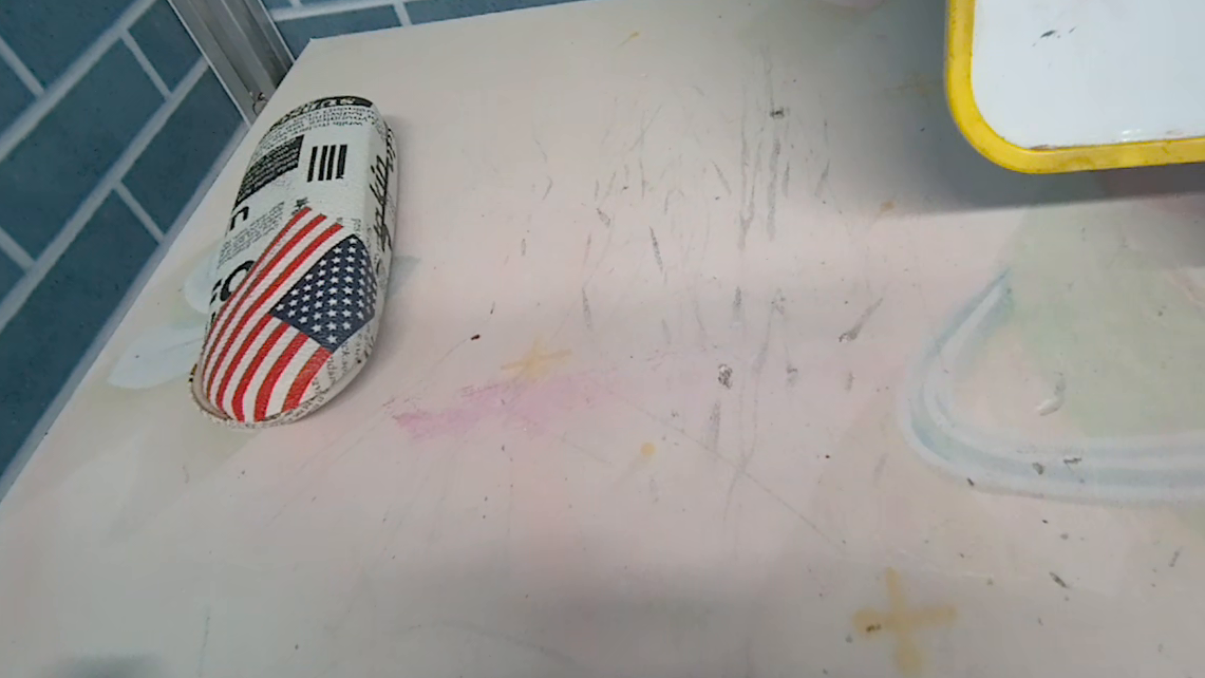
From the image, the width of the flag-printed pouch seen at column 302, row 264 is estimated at 0.059 m.
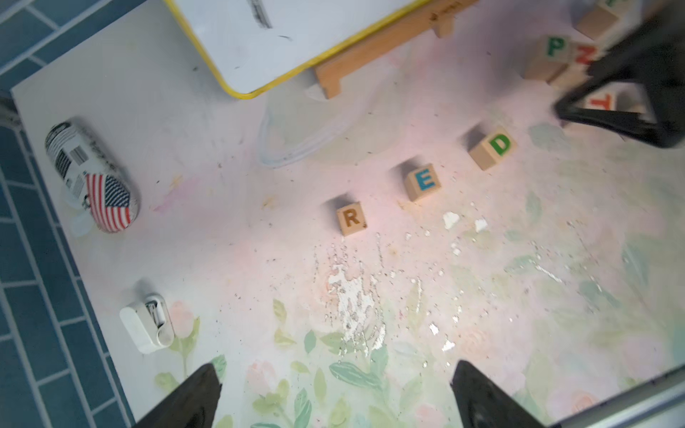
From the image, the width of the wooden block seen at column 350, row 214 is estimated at 0.029 m.
